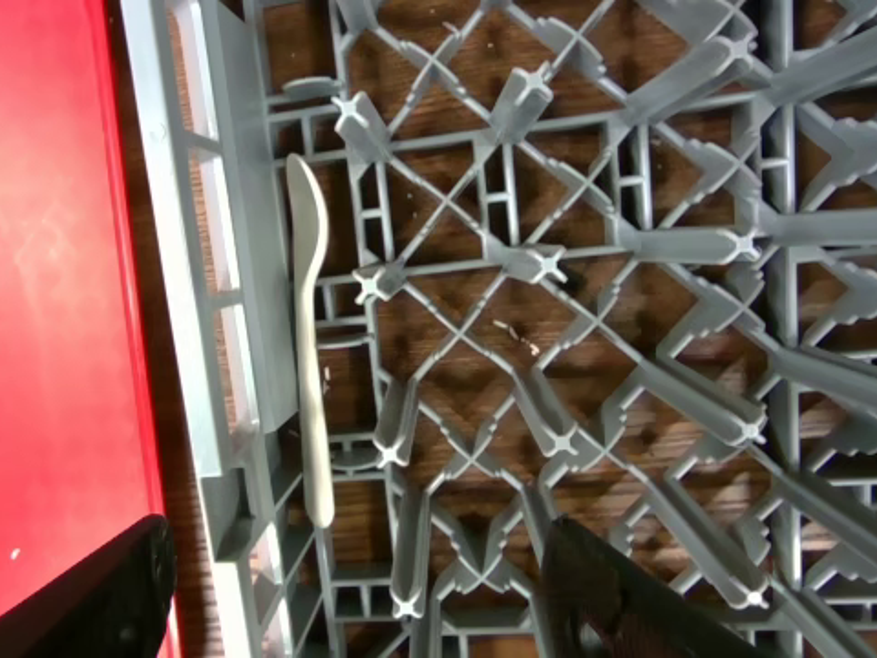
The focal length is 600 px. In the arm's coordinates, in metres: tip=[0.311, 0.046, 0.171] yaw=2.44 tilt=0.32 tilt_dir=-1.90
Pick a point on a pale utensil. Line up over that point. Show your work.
Pale utensil: at (309, 329)
Where the gripper would land: (407, 354)
Offset right in the image: about -0.041 m
Offset up in the image: about 0.013 m
Image right, in the arm's axes = (cos(yaw), sin(yaw)) = (cos(2.44), sin(2.44)) = (-0.764, 0.645)
Image up, in the arm's axes = (-sin(yaw), cos(yaw)) = (-0.645, -0.764)
Move = offset right * image right + offset up * image up = -0.041 * (-0.764, 0.645) + 0.013 * (-0.645, -0.764) = (0.023, -0.036) m
Target = tip + move = (0.311, 0.046) + (0.023, -0.036) = (0.334, 0.010) m
Length of the move = sqrt(0.023^2 + (-0.036)^2) = 0.043 m
Already lined up (within 0.02 m)? 0.043 >= 0.02, so no
